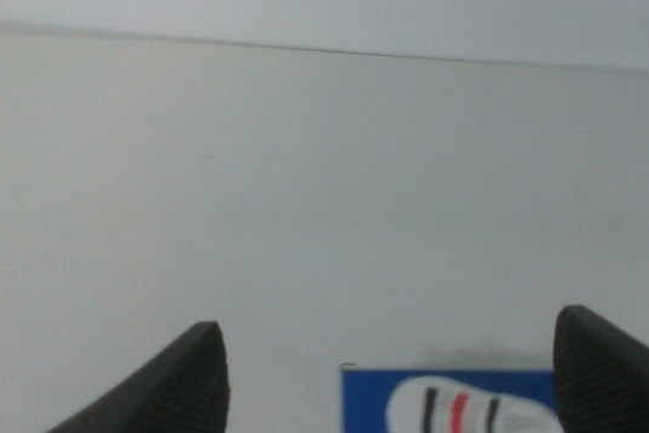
From where the fingers are now, what move reaches the shoe at (475,410)? Give all three directions. Use a full sentence. Answer: In the end effector's own frame, reaching the shoe at (475,410) takes a move of 6.8 cm to the right, 21.1 cm down and 22.0 cm forward.
